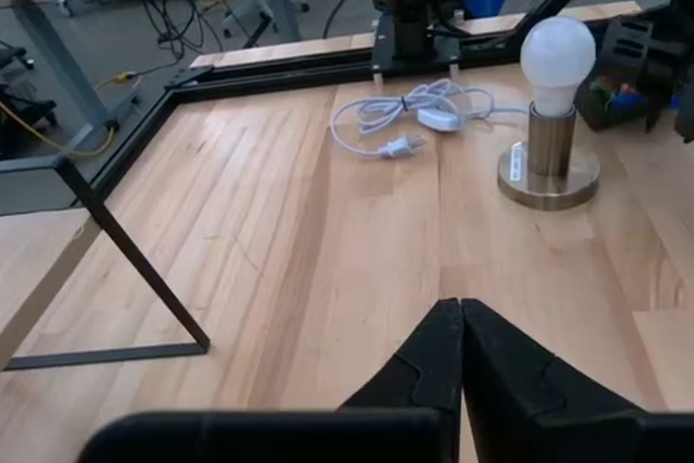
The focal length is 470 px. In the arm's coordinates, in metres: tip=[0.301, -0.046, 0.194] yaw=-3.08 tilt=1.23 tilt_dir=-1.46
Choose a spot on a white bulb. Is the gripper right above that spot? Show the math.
White bulb: pixel (557, 49)
Where the gripper would land: below the picture
Error right in the picture ≈ 0.091 m
Error up in the picture ≈ 0.301 m
Picture right, in the arm's axes = (cos(yaw), sin(yaw)) = (cos(-3.08), sin(-3.08)) = (-0.998, -0.062)
Picture up, in the arm's axes = (-sin(yaw), cos(yaw)) = (0.062, -0.998)
Move = error right × picture right + error up × picture up = 0.091 × (-0.998, -0.062) + 0.301 × (0.062, -0.998) = (-0.072, -0.306) m
New position = tip + move = (0.301, -0.046) + (-0.072, -0.306) = (0.229, -0.352) m
Length of the move = √((-0.072)² + (-0.306)²) = 0.314 m
Lined up (within 0.02 m)? 0.314 ≥ 0.02, so no
